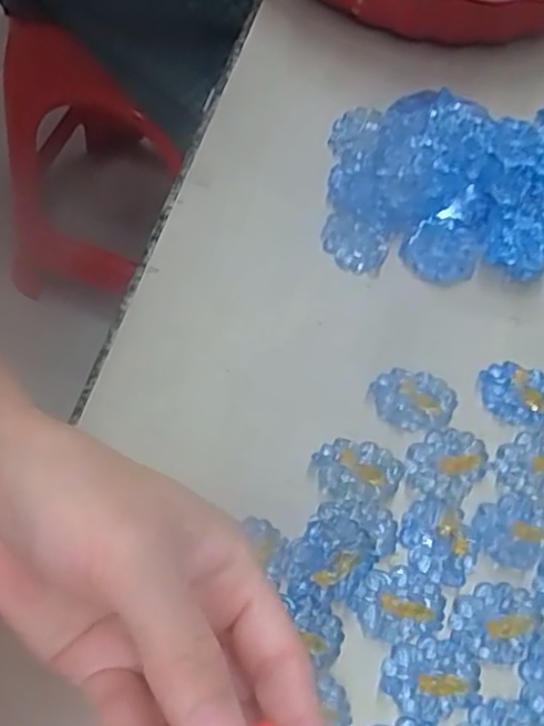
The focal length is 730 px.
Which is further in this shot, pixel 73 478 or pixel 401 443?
pixel 401 443

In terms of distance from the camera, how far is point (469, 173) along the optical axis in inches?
15.40

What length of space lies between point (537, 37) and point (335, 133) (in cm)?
13.5

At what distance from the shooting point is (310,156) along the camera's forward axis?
42.5 cm

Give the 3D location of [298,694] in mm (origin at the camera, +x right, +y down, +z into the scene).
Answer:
(7, 91, 191)

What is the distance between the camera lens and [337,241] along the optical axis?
1.294 ft

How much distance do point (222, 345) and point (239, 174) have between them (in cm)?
10.9

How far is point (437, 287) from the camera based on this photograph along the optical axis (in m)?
0.389

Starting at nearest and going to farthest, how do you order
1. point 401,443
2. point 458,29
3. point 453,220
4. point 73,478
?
point 73,478
point 401,443
point 453,220
point 458,29

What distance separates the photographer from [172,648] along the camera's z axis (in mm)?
171

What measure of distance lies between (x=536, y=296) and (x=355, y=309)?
0.091 metres

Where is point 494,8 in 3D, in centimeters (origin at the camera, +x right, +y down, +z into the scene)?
(11.2, -18.1, 42.6)

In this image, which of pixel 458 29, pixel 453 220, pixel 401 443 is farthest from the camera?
pixel 458 29

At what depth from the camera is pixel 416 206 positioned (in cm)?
39.4

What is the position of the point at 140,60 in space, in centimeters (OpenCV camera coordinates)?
(-14.3, -31.1, 79.1)

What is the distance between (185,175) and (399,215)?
115 millimetres

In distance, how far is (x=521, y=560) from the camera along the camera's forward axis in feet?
1.032

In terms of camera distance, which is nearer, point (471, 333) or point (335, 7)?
point (471, 333)

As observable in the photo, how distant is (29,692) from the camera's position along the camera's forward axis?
263mm

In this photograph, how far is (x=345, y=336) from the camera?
365mm

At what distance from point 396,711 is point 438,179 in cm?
25.2

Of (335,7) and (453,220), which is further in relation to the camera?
(335,7)

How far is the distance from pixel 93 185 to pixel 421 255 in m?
1.084
